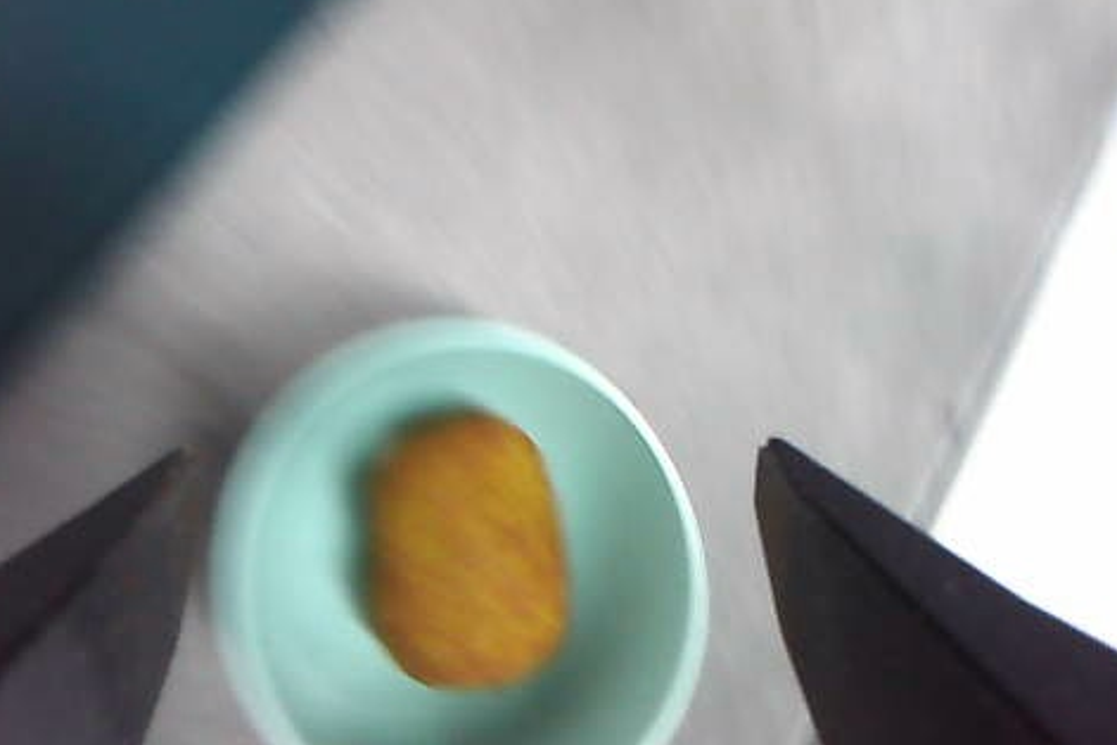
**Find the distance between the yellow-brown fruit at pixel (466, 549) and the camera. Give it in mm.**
about 281 mm

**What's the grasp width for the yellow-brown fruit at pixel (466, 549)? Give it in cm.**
about 5.4 cm

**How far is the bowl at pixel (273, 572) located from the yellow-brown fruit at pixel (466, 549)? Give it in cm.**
about 5.6 cm

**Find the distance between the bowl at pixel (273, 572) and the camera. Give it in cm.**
about 29.6 cm

